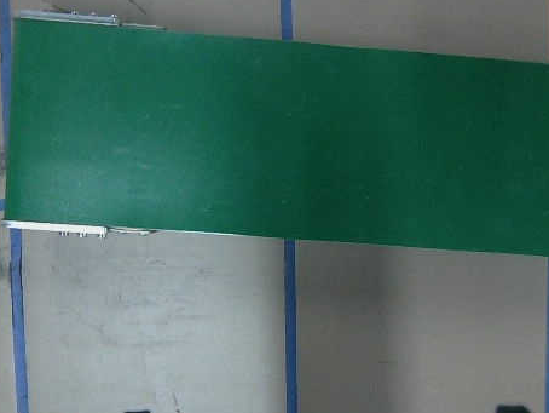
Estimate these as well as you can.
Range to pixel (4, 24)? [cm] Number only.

48.5

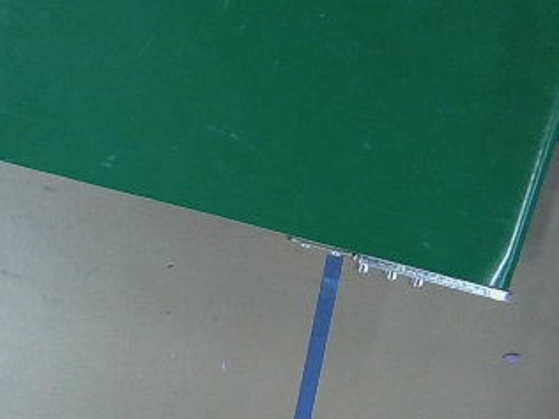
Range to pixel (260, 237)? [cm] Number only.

46.9

